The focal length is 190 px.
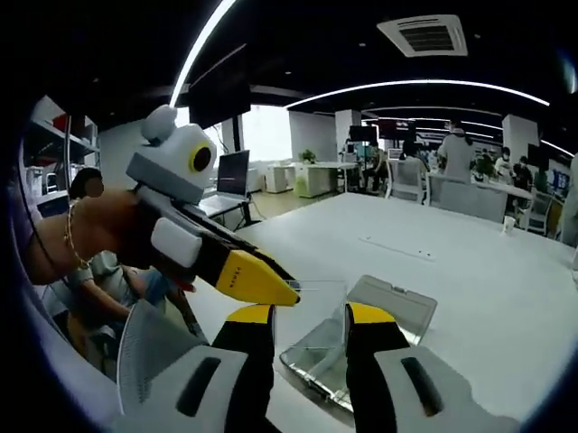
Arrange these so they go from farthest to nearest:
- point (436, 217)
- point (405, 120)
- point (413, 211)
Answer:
point (405, 120) → point (413, 211) → point (436, 217)

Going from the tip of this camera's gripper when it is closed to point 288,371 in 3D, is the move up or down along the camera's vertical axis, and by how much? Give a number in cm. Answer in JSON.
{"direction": "down", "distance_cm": 19.3}

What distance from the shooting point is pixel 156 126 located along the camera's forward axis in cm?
10.4

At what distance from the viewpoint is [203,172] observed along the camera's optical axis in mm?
153

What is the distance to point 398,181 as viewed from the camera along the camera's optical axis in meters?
2.14

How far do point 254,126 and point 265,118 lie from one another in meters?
0.49

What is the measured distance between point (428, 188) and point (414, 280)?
151.9 cm

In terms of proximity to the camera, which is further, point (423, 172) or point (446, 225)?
point (423, 172)

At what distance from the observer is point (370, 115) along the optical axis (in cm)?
594.7

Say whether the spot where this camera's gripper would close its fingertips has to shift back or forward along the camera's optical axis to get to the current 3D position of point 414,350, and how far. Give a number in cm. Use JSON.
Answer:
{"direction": "back", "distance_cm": 7.8}

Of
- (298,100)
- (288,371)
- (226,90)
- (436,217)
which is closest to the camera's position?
(288,371)

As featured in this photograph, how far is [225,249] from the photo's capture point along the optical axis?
0.09m

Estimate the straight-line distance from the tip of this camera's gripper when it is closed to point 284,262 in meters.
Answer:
0.45

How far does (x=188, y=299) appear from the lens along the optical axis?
405 millimetres

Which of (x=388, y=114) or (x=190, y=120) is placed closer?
(x=190, y=120)

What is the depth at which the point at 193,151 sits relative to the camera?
0.13 meters

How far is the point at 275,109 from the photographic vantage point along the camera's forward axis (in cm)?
504.4

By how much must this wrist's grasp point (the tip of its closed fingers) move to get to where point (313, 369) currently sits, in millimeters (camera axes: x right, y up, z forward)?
(3, -152, 76)

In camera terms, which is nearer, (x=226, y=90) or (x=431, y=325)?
(x=431, y=325)

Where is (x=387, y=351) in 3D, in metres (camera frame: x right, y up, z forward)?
(0.031, -0.049, 0.053)

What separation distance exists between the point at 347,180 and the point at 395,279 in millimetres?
4081

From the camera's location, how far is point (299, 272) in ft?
1.69

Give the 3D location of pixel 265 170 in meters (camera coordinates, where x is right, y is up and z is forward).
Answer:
(-1.046, 1.373, 5.155)

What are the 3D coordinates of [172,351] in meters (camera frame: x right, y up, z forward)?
(-0.201, -0.203, 0.188)

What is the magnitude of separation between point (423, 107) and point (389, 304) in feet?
20.66

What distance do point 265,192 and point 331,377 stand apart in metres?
5.27

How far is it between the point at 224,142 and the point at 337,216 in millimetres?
4381
